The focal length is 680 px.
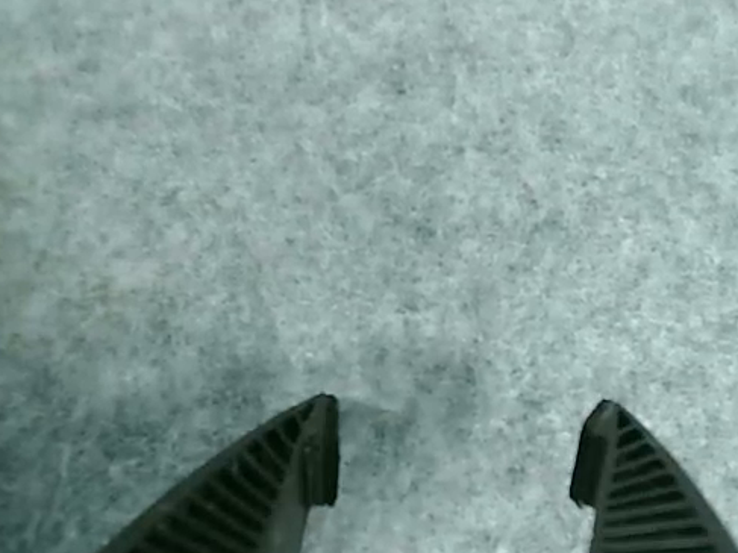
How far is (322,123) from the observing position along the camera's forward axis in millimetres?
154

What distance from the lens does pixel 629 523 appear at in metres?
0.094

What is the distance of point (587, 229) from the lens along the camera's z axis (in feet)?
0.519

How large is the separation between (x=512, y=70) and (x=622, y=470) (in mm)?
102

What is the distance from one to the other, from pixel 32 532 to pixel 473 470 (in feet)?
0.274

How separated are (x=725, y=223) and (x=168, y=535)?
14.5cm

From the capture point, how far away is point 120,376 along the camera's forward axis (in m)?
0.132

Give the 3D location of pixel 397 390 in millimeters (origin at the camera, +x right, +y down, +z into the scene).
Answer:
(6, 24, 142)

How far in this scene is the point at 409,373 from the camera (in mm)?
143

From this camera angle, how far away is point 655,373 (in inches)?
6.01

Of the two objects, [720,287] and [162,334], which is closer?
[162,334]

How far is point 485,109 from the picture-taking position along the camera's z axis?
0.162m

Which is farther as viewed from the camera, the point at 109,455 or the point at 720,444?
the point at 720,444

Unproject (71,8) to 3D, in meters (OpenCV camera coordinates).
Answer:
(-0.064, -0.058, 0.150)

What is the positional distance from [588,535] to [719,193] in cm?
8.9

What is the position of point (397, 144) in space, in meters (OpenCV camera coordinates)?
(0.007, -0.030, 0.155)

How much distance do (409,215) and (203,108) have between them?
5.1 centimetres

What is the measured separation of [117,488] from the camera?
0.418 ft

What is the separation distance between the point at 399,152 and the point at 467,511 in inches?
3.10

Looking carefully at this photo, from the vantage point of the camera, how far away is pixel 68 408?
0.425ft
